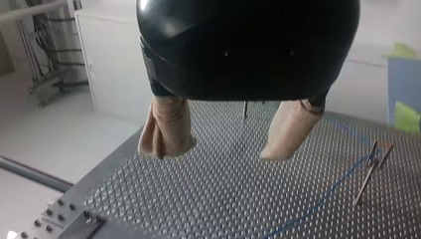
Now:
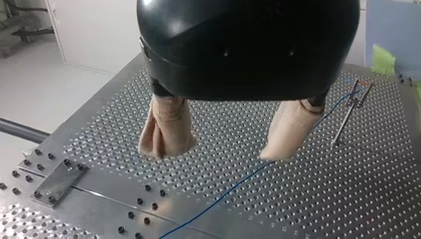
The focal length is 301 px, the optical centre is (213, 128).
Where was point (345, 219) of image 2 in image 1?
out of view
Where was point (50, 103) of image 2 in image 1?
[79, 149]
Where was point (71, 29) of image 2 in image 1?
[105, 82]
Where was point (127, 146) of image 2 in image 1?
[145, 199]
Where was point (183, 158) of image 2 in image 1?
[198, 214]
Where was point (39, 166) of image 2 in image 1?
[60, 217]
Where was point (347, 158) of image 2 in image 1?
[370, 220]
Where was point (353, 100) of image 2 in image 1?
[374, 160]
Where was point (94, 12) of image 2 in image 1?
[127, 67]
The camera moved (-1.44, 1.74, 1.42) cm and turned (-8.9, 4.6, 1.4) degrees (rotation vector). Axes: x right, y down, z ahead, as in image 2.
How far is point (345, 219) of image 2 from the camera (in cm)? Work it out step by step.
In image 1: out of view, so can't triangulate
Depth by eye ≈ 54.7 cm
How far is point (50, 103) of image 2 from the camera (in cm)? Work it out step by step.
In image 1: (79, 149)
Lens distortion: small
With the camera's turn undone = (79, 149) rotated by (8.9, -4.6, -1.4) degrees = (49, 106)
Shift in y = 106 − 103 = 3 px, too small to triangulate
Depth by eye ≈ 172.3 cm
